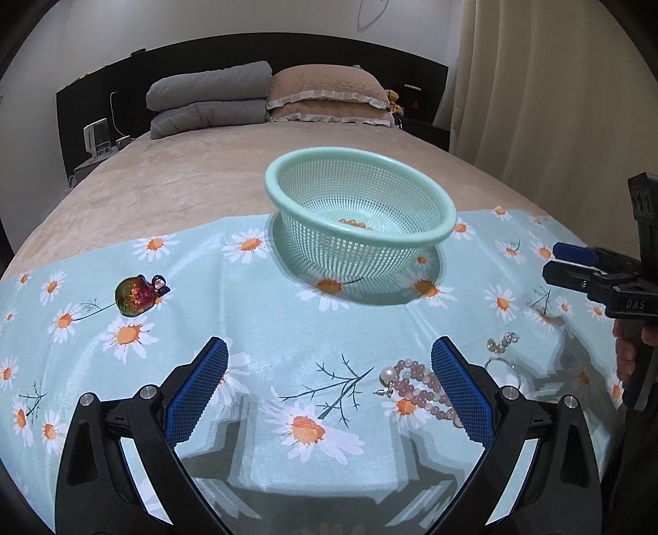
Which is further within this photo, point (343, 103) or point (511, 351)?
point (343, 103)

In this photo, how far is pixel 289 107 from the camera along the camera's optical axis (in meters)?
1.093

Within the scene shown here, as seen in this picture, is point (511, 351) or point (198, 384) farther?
point (511, 351)

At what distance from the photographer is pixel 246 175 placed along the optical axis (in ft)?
1.446

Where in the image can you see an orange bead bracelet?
(354, 223)

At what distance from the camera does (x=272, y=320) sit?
0.654 feet

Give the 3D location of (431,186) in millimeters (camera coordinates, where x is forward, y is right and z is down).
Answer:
(287, 129, -102)

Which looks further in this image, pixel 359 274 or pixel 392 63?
pixel 392 63

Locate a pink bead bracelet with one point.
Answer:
(420, 391)

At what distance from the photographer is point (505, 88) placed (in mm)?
885

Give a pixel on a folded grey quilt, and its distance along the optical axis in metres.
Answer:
(206,107), 0.908 metres

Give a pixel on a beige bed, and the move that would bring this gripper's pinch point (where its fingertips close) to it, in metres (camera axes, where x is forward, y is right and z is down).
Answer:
(206, 177), offset (0.301, -0.237, -0.211)

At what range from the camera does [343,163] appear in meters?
0.331

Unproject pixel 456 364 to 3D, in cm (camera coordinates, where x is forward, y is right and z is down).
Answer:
(8.2, 4.8, 3.6)

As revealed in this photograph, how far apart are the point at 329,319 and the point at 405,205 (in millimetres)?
204

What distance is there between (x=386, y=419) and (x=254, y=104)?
1.296 m

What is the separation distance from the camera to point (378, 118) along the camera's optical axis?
1.175 m

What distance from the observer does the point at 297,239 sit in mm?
243

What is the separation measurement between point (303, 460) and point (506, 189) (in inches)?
35.18

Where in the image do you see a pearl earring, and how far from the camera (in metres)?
(389,377), 0.175 metres

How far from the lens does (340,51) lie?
120.2 centimetres

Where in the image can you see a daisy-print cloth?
(247, 296)

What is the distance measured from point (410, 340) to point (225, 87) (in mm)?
1252
